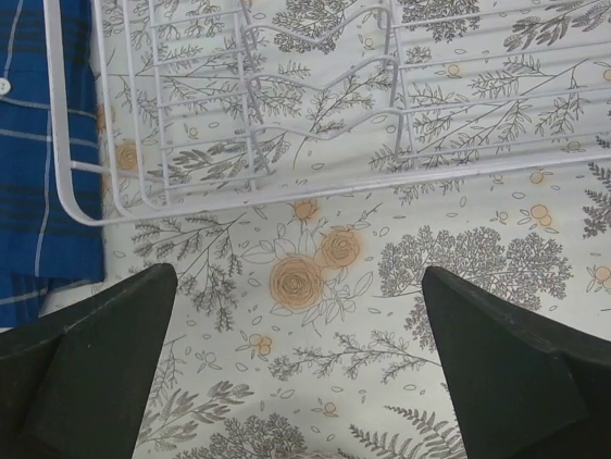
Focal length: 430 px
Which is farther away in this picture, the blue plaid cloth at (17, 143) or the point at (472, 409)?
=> the blue plaid cloth at (17, 143)
